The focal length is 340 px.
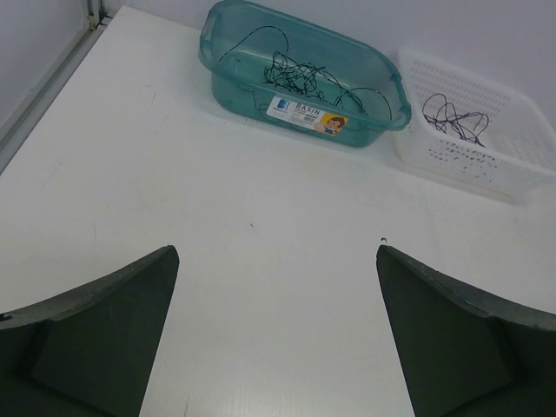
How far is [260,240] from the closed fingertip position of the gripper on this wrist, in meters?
0.29

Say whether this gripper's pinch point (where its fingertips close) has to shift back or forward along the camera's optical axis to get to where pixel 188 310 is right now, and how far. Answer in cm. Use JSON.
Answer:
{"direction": "forward", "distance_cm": 21.7}

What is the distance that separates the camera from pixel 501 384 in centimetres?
6.4

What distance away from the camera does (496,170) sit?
580 mm

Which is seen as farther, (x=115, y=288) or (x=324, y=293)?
(x=324, y=293)

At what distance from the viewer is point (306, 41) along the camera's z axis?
0.66 meters

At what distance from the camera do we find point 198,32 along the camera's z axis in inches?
26.61

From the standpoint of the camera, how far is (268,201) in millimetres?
482

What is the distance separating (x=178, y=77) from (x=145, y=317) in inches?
21.80

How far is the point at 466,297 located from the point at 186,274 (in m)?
0.34

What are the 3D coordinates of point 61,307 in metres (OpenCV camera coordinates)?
(-0.049, 0.021, 0.080)

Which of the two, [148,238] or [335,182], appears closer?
[148,238]

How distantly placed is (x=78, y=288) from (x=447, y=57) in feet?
2.64

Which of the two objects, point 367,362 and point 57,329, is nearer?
point 57,329

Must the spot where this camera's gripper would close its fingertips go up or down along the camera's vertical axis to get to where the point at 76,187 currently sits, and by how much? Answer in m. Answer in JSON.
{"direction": "up", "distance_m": 0.056}

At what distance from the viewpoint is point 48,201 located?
39.1 centimetres

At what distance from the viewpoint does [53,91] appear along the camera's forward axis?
0.51 metres

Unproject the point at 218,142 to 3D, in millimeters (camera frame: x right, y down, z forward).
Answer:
(-79, -118, 520)

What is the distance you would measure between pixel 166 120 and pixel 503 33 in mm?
661

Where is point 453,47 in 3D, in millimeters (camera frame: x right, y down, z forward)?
(375, -347, 660)

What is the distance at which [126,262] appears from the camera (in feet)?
1.23

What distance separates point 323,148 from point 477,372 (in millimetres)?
535

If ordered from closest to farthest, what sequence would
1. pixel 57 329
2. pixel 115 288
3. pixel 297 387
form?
pixel 57 329 < pixel 115 288 < pixel 297 387

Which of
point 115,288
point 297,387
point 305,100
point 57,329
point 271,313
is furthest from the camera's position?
point 305,100

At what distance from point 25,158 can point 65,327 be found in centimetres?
43.8

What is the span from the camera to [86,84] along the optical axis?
1.675 feet

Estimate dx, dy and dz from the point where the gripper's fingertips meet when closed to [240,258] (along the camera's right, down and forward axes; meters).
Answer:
(-0.035, 0.033, 0.270)
